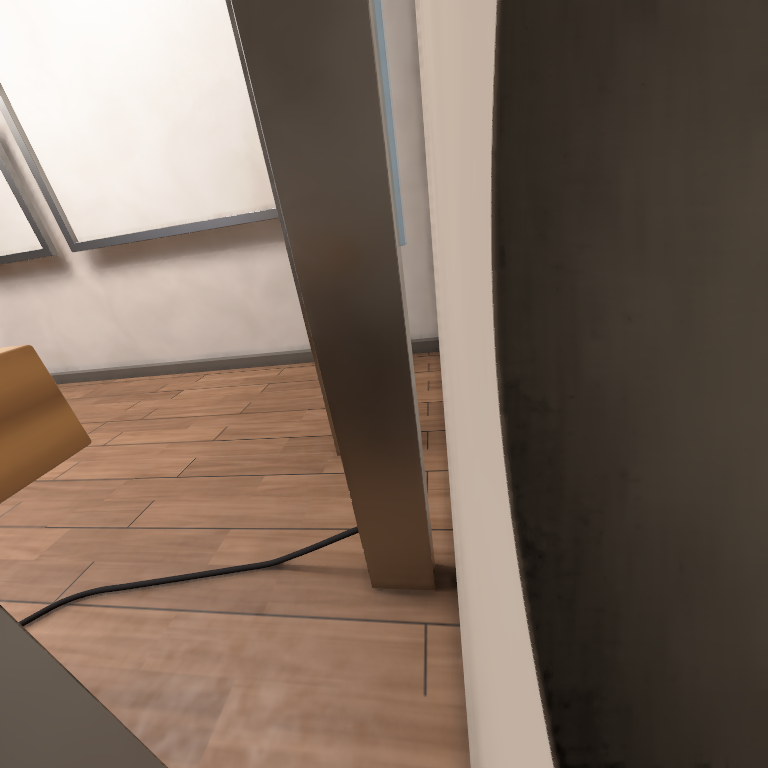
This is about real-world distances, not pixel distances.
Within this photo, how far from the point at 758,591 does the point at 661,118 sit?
228 millimetres

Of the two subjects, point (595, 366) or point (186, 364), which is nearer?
point (595, 366)

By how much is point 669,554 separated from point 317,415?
1483 millimetres

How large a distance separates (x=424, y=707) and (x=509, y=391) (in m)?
0.580

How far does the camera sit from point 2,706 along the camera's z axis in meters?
0.180

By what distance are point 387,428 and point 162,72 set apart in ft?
7.500

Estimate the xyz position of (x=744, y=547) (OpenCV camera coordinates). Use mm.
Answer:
(155, 70, 142)

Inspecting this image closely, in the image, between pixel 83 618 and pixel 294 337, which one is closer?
pixel 83 618

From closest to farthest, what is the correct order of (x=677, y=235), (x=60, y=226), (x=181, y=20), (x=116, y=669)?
(x=677, y=235)
(x=116, y=669)
(x=181, y=20)
(x=60, y=226)

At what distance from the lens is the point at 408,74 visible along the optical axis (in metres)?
1.627

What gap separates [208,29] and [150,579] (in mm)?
2337

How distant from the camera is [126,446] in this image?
1.577m

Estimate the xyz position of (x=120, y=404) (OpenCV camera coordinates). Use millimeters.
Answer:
(-1653, 129, 2073)

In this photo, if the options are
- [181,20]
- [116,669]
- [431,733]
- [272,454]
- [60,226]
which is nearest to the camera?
[431,733]

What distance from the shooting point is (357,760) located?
53.5 centimetres

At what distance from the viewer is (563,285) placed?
1.052 ft

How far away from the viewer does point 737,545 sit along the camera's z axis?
0.145 m

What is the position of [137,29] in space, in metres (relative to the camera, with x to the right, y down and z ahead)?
(-1.203, -1.730, 1.613)

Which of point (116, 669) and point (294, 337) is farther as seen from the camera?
point (294, 337)

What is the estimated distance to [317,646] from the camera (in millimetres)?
693

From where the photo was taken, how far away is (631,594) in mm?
236

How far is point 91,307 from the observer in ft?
7.932

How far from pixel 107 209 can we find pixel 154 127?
592mm
